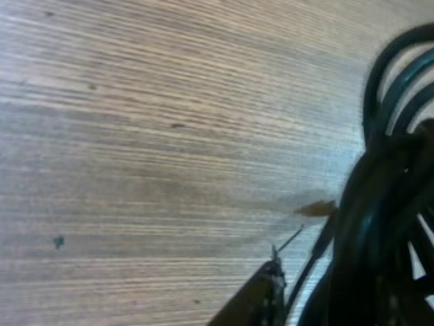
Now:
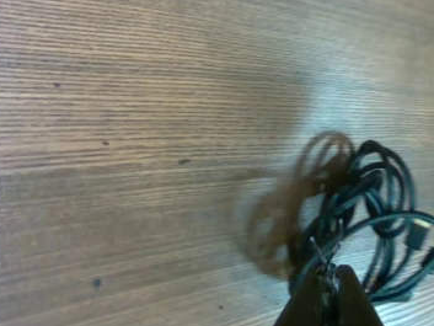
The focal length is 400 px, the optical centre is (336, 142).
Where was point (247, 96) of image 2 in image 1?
[260, 67]
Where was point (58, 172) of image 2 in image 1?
[35, 109]
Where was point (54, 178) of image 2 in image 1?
[30, 115]
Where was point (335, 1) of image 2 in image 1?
out of view
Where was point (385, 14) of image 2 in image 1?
[433, 6]
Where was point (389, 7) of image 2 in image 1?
out of view
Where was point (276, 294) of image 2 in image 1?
hidden
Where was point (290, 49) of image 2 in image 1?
[316, 25]
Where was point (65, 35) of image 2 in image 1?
out of view
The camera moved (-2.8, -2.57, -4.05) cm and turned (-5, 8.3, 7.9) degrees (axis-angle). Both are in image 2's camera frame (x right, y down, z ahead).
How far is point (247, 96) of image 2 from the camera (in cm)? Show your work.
Match in image 1: (260, 67)
Lens distortion: small
With the camera's turn undone = (260, 67) rotated by (5, -8.3, -7.9) degrees = (183, 42)
Disparity in x = 183 − 247 = -64 px
Pixels from centre = 183 − 336 = -153 px
Depth = (focal length × move right − pixels from centre × move ahead) / disparity = (400 × (-2.8) − (-153) × (-4.05)) / (-64) = (-1120 − 619.65) / (-64) = -1739.65 / (-64) = 27.2 cm
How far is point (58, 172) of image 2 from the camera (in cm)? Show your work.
Match in image 1: (35, 109)
Lens distortion: small
With the camera's turn undone = (35, 109) rotated by (5, -8.3, -7.9) degrees = (-75, 119)
Disparity in x = -75 − 58 = -133 px
Pixels from centre = -75 − 336 = -411 px
Depth = (focal length × move right − pixels from centre × move ahead) / disparity = (400 × (-2.8) − (-411) × (-4.05)) / (-133) = (-1120 − 1664.55) / (-133) = -2784.55 / (-133) = 20.9 cm
